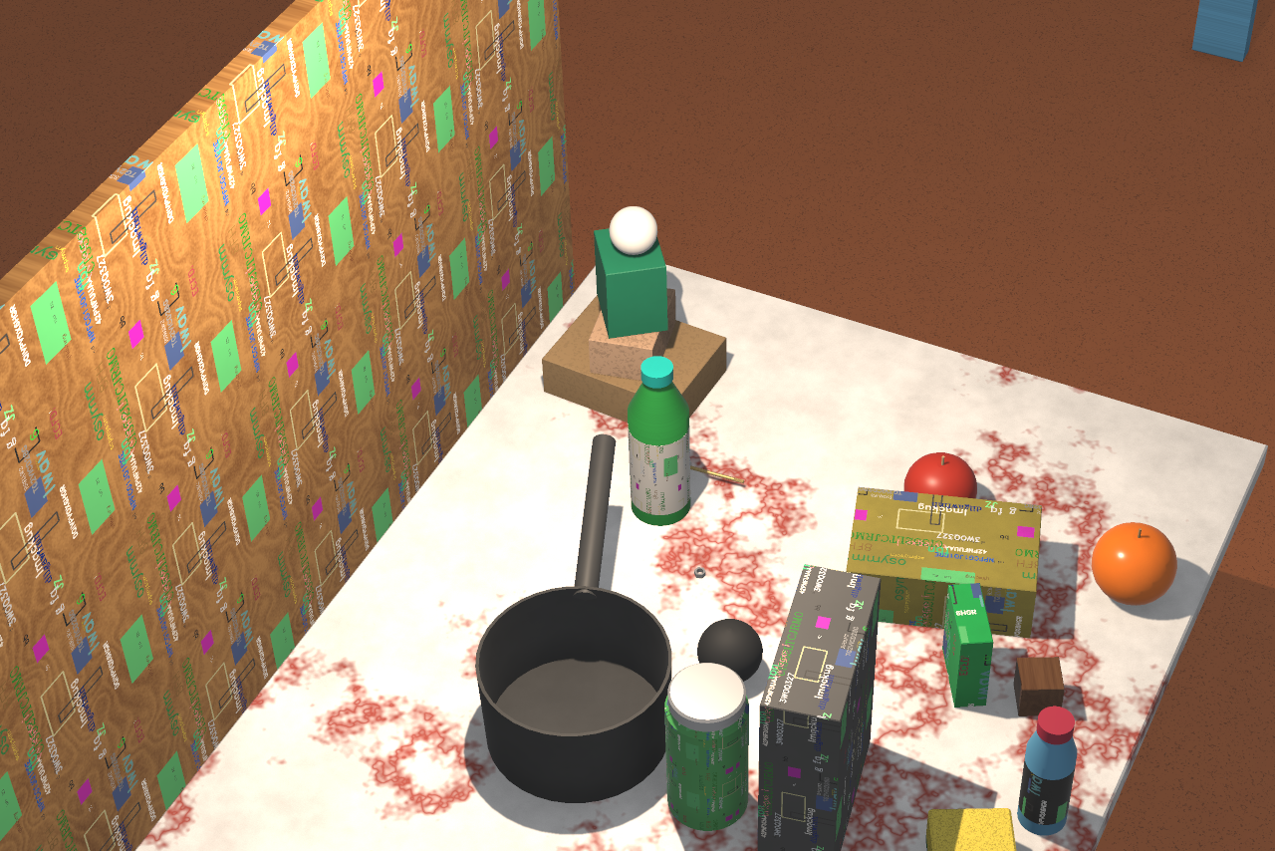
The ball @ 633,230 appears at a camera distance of 7.4 feet.
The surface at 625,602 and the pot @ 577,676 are 0.3 feet apart.
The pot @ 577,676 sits 7.0 feet from the camera.
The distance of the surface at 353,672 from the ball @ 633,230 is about 1.6 feet.
